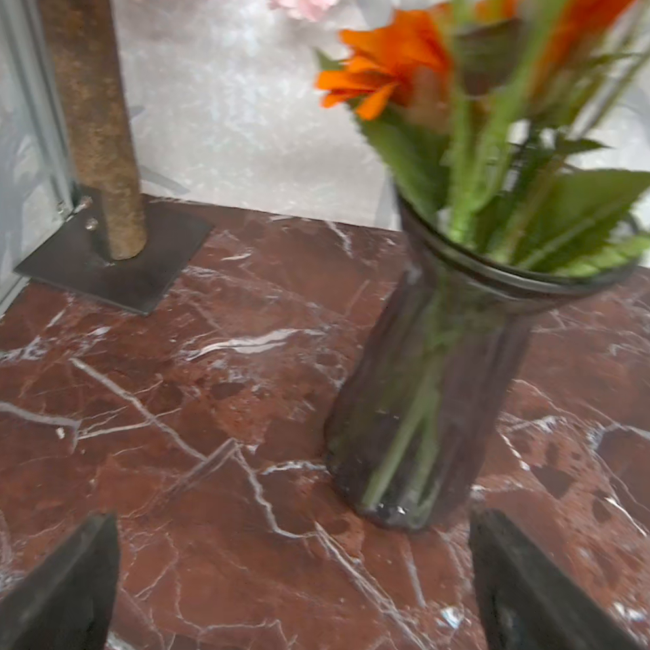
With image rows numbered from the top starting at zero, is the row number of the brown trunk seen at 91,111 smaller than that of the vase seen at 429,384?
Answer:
yes
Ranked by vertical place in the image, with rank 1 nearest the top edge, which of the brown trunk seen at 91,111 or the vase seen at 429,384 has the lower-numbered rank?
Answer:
the brown trunk
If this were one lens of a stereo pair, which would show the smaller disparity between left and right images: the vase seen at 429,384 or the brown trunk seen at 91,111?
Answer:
the brown trunk
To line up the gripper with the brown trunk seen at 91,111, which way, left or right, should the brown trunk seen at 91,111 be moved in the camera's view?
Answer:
right
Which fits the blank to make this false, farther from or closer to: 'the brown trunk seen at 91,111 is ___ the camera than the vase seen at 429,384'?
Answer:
closer to
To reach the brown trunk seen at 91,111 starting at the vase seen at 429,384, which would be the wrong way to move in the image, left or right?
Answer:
right
